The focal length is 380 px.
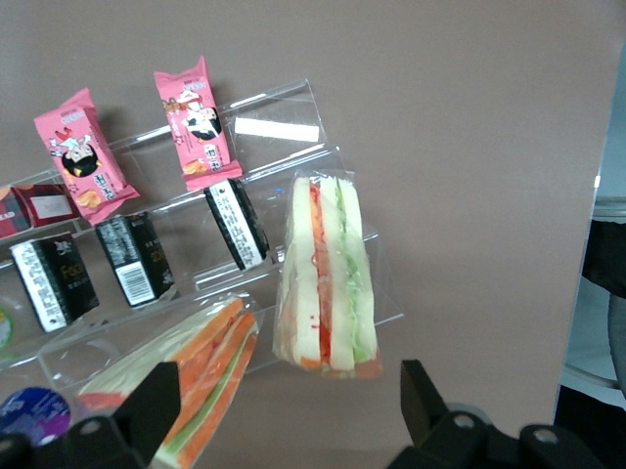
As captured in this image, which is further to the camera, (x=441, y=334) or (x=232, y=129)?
(x=441, y=334)

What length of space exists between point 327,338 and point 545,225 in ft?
1.283

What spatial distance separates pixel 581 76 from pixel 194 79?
0.450 metres

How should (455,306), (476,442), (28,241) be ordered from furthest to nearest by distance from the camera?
(455,306)
(28,241)
(476,442)

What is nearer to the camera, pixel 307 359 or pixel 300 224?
pixel 307 359

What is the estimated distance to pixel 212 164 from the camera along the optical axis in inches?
14.58

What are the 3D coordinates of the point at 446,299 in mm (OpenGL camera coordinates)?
(162, -81, -471)

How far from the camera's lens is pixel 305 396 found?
47.2 centimetres

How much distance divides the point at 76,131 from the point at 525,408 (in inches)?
24.48

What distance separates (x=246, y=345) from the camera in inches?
11.14

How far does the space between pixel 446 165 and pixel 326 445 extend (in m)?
0.384

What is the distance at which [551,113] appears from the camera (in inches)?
17.90

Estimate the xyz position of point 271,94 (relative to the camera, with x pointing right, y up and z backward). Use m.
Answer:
(-0.052, 0.160, -0.428)

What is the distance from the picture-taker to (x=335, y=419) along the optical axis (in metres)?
0.479

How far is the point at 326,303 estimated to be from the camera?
221 mm

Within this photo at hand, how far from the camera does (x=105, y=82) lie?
414mm

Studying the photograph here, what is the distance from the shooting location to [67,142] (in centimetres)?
35.5

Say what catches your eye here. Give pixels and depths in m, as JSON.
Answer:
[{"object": "sandwich", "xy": [327, 278], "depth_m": 0.232}]
